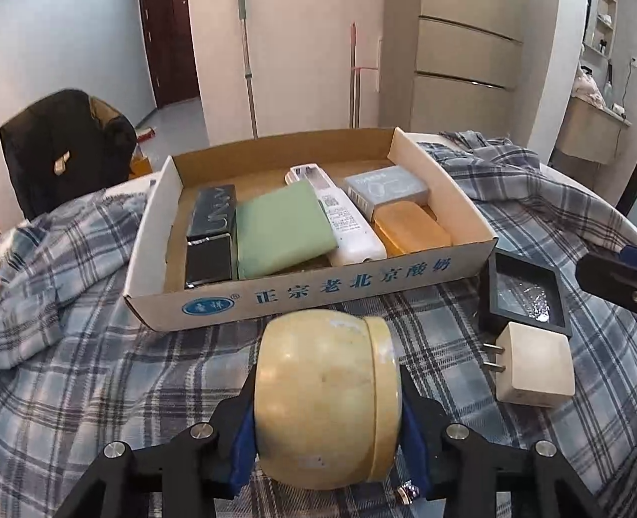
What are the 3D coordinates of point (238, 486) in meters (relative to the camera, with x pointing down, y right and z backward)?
(0.057, -0.021, -0.061)

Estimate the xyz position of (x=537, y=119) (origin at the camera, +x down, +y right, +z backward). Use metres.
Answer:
(-0.792, 1.151, -1.218)

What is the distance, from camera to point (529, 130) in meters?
1.283

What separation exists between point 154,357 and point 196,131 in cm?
289.9

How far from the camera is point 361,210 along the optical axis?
255 mm

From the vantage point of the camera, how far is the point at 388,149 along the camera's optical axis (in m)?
0.320

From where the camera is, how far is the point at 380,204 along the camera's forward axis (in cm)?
24.1

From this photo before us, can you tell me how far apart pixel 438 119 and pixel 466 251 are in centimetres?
122.6

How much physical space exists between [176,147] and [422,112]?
204.6 centimetres

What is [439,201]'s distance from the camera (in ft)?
0.816

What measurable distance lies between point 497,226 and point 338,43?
1.472 metres

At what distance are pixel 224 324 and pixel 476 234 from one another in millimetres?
186

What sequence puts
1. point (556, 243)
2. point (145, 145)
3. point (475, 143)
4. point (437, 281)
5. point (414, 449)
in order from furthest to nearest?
1. point (145, 145)
2. point (475, 143)
3. point (556, 243)
4. point (437, 281)
5. point (414, 449)

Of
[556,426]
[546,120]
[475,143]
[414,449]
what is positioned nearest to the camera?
[414,449]

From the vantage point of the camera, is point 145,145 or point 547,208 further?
point 145,145

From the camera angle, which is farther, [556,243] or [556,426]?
[556,243]

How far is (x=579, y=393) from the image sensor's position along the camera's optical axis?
135mm

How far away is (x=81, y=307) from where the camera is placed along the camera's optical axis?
0.198 meters

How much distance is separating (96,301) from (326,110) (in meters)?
1.584

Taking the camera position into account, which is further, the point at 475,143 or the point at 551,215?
the point at 475,143

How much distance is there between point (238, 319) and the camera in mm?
183

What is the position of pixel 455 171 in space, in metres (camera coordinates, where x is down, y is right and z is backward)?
(-0.099, 0.148, -0.303)

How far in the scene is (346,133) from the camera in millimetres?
301
